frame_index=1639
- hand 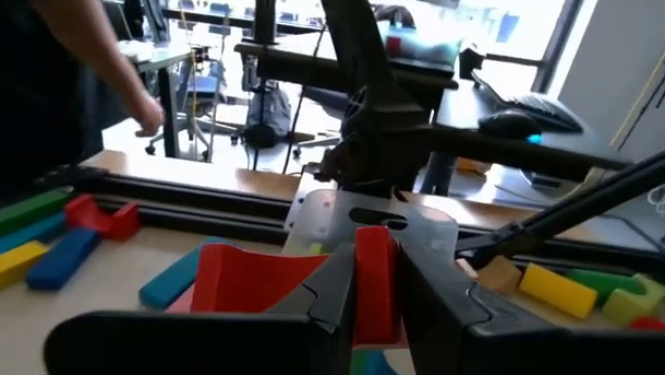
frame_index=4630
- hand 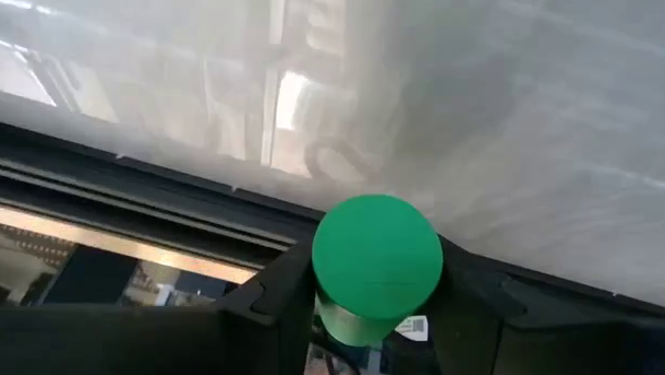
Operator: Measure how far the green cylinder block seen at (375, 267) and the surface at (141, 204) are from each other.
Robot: ~0.142 metres
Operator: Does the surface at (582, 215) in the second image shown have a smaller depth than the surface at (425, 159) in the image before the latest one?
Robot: yes
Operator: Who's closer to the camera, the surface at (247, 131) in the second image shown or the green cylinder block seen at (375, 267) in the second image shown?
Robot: the green cylinder block seen at (375, 267) in the second image shown
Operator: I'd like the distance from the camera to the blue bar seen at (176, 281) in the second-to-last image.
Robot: ~0.298 metres
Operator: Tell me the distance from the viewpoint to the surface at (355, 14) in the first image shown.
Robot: ~0.354 metres
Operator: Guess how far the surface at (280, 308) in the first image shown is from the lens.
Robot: ~0.061 metres
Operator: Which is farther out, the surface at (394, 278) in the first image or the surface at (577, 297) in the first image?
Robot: the surface at (577, 297) in the first image
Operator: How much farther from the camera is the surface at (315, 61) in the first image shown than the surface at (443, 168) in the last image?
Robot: 0.556 metres
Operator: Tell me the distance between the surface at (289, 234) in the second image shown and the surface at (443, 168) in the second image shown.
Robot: ~0.083 metres
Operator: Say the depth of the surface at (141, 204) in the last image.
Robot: ~0.177 metres
